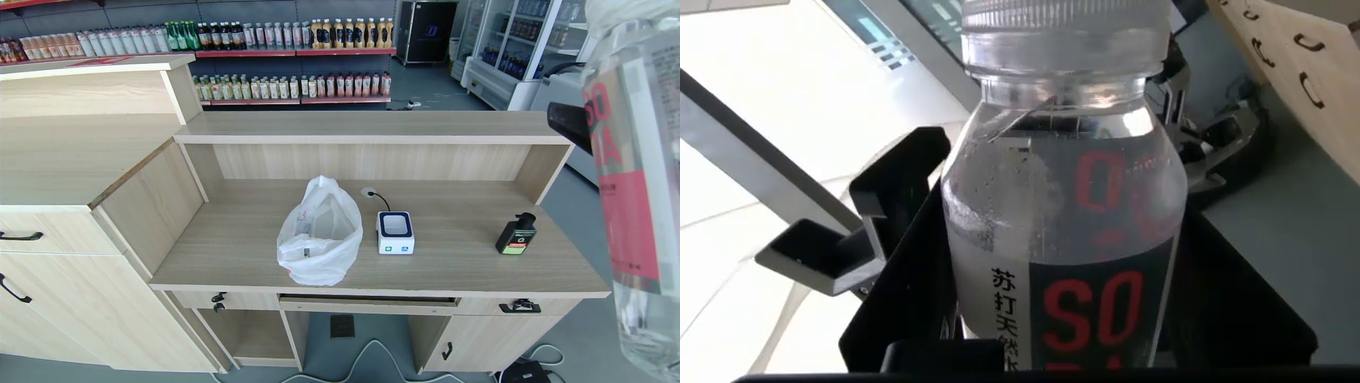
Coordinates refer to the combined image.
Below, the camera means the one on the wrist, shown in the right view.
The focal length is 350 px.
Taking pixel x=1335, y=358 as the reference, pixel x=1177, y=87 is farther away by four hundred eighty-nine millimetres.
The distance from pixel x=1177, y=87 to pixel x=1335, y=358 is one thousand forty-three millimetres.
